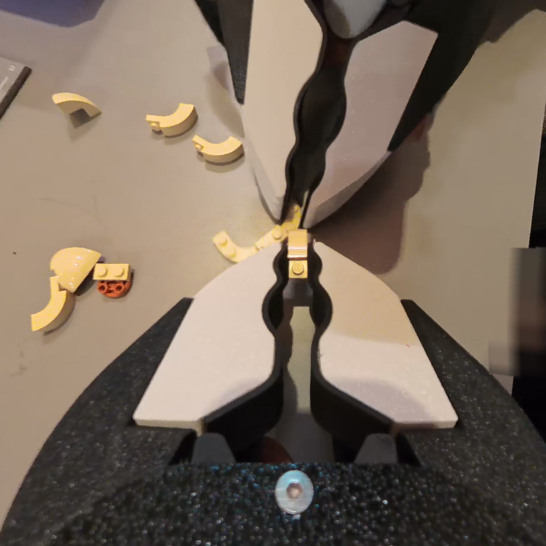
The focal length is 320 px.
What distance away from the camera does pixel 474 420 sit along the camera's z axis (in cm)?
6.0

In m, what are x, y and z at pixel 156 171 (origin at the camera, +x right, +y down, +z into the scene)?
(-0.062, -0.055, 0.183)

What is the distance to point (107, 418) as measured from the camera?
0.216 ft

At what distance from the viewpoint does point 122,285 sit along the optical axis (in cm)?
16.3

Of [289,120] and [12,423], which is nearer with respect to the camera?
[289,120]

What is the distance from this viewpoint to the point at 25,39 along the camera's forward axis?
20.8cm

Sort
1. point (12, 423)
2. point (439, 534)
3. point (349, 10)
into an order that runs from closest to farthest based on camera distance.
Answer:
point (439, 534) → point (349, 10) → point (12, 423)

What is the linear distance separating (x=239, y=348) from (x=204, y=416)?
1.9 cm

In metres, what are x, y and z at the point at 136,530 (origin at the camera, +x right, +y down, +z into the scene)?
(-0.019, 0.036, 0.047)

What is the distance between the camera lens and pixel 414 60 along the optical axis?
110mm

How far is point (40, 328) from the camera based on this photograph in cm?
15.8

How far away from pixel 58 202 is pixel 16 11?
5.37 inches

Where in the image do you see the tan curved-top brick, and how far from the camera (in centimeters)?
[297, 255], 12.7 centimeters

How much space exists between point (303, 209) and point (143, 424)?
0.388 ft

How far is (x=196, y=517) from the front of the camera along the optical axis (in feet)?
0.155

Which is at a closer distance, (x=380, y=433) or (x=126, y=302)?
(x=380, y=433)

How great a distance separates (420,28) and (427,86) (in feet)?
0.059

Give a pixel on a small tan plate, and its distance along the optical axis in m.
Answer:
[111, 271], 0.163 m

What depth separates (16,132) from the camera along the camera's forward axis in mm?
193
